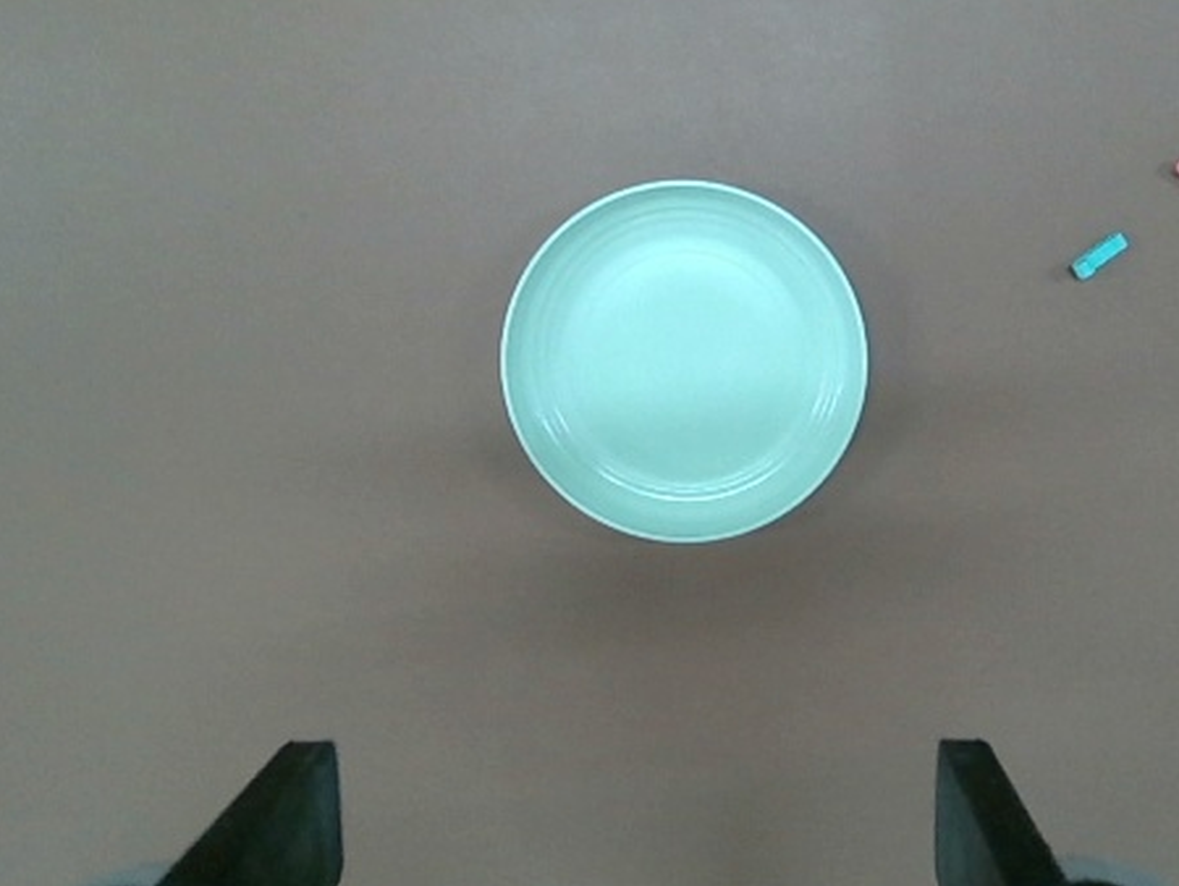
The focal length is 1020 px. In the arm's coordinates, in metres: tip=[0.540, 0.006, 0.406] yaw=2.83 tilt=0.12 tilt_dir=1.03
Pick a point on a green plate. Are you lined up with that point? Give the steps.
Green plate: at (682, 355)
Spot straight below the gripper: (707, 342)
Gap right in the picture: about -0.014 m
Gap up in the picture: about -0.007 m
Picture right, in the arm's axes = (cos(yaw), sin(yaw)) = (cos(2.83), sin(2.83)) = (-0.952, 0.307)
Picture up, in the arm's axes = (-sin(yaw), cos(yaw)) = (-0.307, -0.952)
Move = gap right * picture right + gap up * picture up = -0.014 * (-0.952, 0.307) + (-0.007) * (-0.307, -0.952) = (0.015, 0.002) m
Target = tip + move = (0.540, 0.006) + (0.015, 0.002) = (0.555, 0.008) m
Distance to move = sqrt(0.015^2 + 0.002^2) = 0.015 m
Lined up (within 0.02 m)? 0.015 < 0.02, so yes
